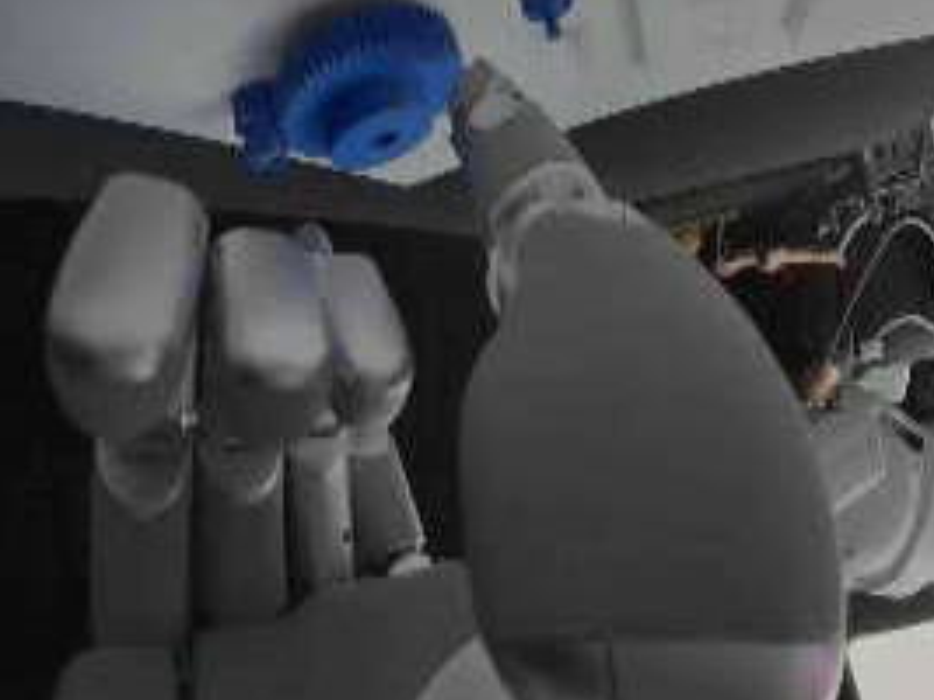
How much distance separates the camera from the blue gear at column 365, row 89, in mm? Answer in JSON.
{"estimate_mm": 133}

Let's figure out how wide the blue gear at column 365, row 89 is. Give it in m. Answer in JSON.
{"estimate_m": 0.041}

